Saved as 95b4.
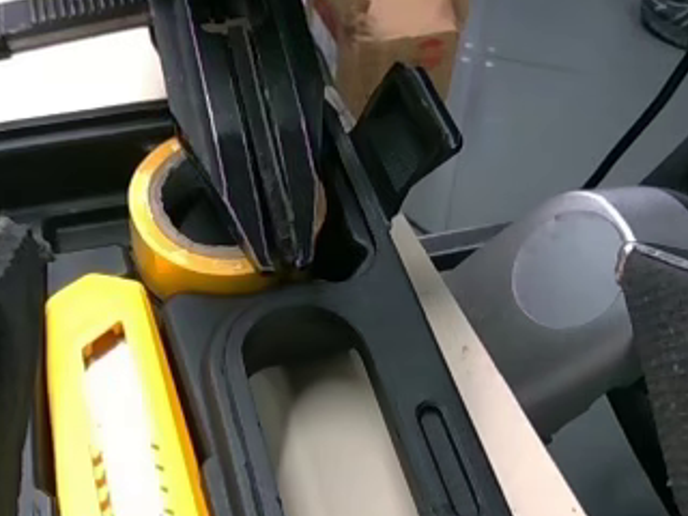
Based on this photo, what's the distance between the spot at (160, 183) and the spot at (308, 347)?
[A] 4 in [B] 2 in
[B]
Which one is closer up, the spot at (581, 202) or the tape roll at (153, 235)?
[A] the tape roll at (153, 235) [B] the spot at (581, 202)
[A]
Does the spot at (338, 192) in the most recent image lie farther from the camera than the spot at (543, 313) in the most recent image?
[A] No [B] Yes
[A]
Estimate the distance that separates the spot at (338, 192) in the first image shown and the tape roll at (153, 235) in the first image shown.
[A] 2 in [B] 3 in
[A]
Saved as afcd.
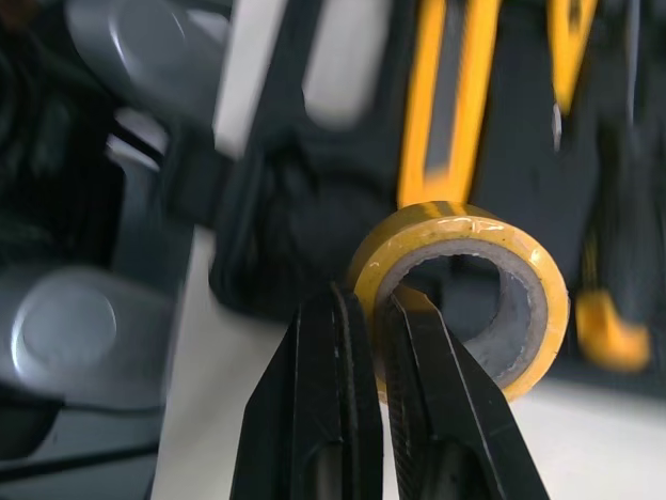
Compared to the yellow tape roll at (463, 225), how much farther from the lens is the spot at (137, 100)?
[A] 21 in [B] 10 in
[B]
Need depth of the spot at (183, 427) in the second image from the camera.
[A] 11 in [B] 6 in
[B]
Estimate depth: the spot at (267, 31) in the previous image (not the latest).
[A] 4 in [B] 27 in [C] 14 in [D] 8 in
[D]
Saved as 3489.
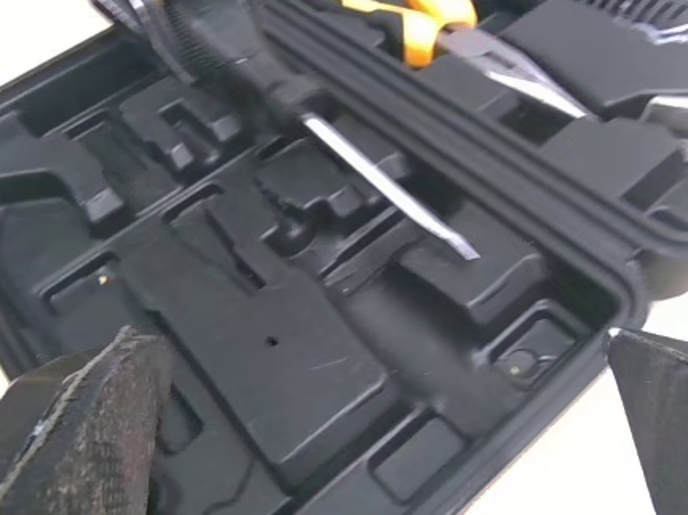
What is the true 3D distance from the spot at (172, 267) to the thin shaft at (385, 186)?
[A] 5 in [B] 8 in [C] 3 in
[C]
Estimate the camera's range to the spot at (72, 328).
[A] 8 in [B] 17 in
[A]
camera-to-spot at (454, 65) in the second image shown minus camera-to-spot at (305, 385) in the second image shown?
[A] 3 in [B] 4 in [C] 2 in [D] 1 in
[B]
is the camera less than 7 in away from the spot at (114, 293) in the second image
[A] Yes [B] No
[B]
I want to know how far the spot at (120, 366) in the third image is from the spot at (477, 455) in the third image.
4 in
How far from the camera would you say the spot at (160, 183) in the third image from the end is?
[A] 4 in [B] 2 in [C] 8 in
[C]
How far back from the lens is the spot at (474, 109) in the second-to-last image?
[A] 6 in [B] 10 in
[A]
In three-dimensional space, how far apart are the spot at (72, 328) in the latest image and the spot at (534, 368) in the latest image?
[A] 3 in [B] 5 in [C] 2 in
[B]
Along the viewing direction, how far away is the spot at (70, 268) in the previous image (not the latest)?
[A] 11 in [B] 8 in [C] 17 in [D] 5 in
[A]
